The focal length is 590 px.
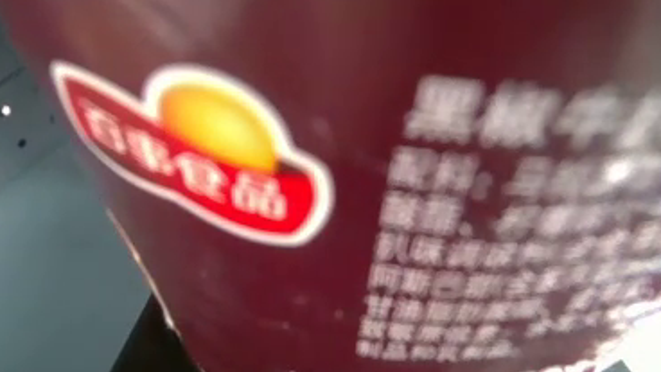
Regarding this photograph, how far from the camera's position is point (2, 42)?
28.7 centimetres

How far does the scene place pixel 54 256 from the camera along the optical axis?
36.4 cm

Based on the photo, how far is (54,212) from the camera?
1.151ft

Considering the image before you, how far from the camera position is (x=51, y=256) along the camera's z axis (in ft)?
1.185
